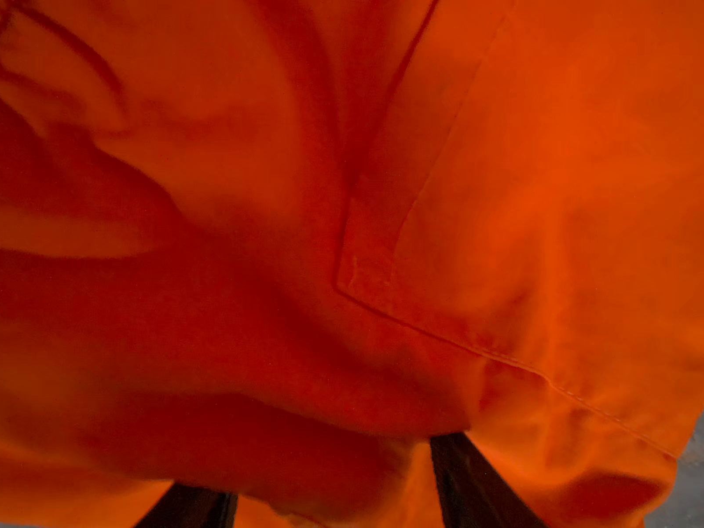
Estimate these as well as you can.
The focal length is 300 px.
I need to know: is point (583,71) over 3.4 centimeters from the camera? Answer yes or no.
yes
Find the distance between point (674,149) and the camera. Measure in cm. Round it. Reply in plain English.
Point (674,149) has a depth from the camera of 9 centimeters.
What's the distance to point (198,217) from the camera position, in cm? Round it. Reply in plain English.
Point (198,217) is at a depth of 9 centimeters.
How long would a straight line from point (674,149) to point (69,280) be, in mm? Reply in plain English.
The distance from point (674,149) to point (69,280) is 179 millimeters.
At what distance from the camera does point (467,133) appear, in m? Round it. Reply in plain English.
The z-distance from the camera to point (467,133) is 0.08 meters.
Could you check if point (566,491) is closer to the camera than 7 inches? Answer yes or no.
yes
